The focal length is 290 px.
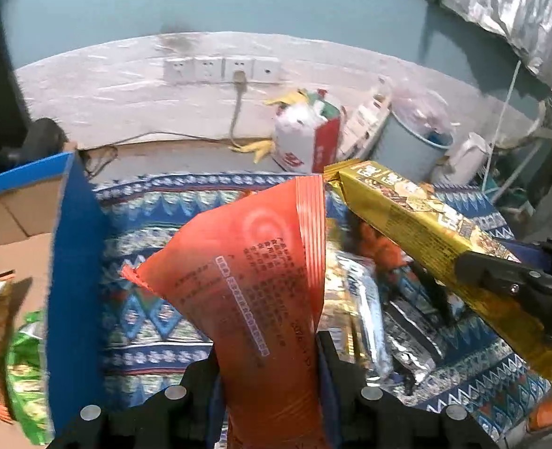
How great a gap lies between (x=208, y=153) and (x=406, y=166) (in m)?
0.65

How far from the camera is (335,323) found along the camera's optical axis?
0.26 metres

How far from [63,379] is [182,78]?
825 mm

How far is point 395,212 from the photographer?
0.563 ft

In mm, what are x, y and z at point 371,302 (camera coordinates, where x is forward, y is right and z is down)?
(263, 94, 74)

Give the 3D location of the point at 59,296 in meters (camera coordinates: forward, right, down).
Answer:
(0.156, -0.152, 0.045)

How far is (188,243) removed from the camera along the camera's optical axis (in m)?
0.10

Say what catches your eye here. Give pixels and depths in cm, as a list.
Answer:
- orange bag (253, 285): 9.9 cm
- mat (159, 312): 24.2 cm
- long yellow pack (427, 239): 15.8 cm

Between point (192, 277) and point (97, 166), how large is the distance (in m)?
0.97

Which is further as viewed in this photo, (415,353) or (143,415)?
(415,353)

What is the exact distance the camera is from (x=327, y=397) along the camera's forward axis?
81 millimetres

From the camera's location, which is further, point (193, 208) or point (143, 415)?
point (193, 208)

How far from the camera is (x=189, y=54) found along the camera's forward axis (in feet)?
2.26

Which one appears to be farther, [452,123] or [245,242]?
[452,123]

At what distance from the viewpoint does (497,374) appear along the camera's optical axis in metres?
0.26

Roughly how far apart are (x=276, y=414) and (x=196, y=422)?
4.4cm

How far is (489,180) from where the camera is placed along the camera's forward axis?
3.250 ft

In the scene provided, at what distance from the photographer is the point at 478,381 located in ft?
0.85
